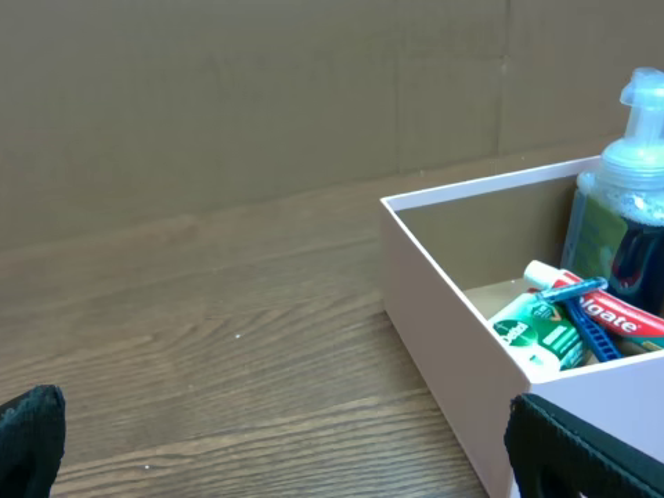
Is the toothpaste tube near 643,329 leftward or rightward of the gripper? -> Right.
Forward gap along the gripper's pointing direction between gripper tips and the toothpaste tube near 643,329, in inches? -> ~6 in.
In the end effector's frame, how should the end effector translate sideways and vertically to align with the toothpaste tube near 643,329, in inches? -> 9 in right / 4 in down.
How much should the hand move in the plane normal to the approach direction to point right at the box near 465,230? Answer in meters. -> 0.14 m right / 0.07 m down.
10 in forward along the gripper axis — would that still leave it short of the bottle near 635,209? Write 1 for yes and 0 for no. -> 0
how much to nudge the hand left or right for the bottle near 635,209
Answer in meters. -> 0.21 m right.
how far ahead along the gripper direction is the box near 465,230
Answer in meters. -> ~0.25 m.
